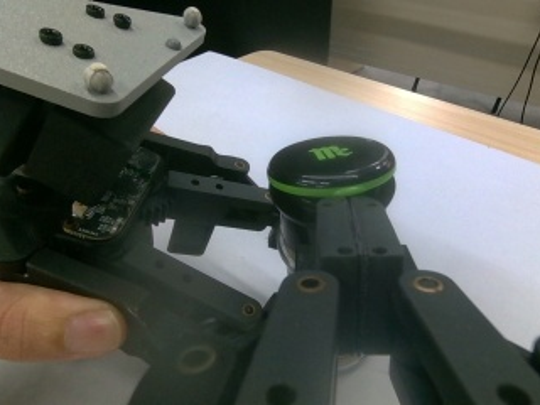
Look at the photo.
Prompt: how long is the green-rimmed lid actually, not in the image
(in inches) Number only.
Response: 1.7

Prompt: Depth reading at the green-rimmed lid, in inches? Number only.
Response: 4.9

